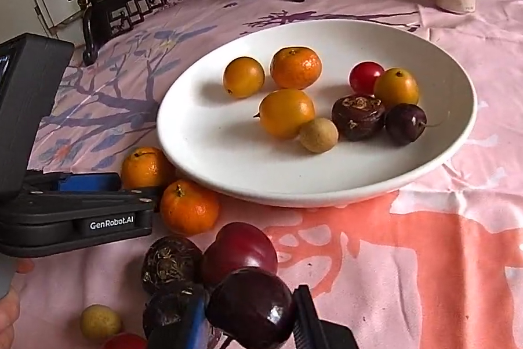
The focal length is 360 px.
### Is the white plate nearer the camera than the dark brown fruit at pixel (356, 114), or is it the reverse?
The dark brown fruit.

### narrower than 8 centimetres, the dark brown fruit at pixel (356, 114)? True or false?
True.

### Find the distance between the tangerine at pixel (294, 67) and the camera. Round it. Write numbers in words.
Twenty-nine centimetres.

